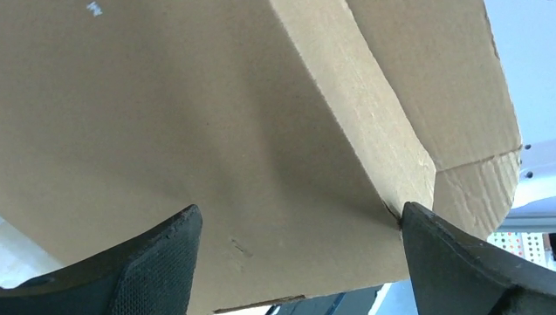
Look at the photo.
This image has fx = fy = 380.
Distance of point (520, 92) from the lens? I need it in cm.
approximately 67.5 centimeters

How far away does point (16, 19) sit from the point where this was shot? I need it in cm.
approximately 13.1 centimeters

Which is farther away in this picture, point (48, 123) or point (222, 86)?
point (48, 123)

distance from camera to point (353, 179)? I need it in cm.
approximately 13.3 centimeters

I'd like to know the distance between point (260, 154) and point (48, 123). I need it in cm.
approximately 8.7 centimeters

